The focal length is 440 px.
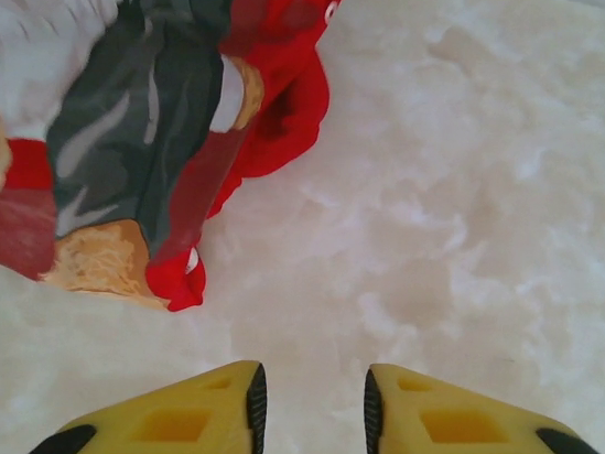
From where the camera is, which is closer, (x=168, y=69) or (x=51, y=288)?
(x=168, y=69)

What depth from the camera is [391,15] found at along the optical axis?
0.247 m

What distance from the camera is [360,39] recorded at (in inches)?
9.52

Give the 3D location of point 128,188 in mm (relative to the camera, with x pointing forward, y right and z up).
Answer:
(167, -66, 15)

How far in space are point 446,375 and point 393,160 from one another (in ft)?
0.371

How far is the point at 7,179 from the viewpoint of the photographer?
170 mm

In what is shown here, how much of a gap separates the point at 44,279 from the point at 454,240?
7.73 inches

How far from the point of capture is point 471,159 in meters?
0.238

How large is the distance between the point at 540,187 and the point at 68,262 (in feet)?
0.793

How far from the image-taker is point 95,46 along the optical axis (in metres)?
0.172

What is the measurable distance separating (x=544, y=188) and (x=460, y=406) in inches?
8.25

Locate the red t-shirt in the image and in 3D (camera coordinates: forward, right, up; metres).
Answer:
(287, 100), at (0.202, -0.007, 0.059)

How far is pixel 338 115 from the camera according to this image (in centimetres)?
23.1

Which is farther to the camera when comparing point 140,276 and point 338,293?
point 338,293

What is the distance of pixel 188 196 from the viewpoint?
16.4 centimetres

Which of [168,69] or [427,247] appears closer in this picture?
[168,69]

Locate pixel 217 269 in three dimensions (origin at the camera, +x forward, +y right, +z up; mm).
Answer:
(208, -40, -20)

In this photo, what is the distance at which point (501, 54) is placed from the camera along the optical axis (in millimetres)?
253
